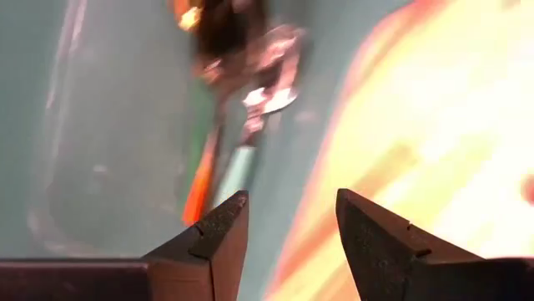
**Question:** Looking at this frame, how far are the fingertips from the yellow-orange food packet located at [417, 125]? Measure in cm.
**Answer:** roughly 16.8 centimeters

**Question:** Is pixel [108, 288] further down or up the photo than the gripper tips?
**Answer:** down

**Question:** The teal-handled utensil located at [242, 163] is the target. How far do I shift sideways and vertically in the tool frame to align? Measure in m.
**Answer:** 0.032 meters left, 0.024 meters down

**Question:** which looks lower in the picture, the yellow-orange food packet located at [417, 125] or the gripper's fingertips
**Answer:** the gripper's fingertips

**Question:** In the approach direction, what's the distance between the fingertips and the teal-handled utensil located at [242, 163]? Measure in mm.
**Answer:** roughly 100 millimeters

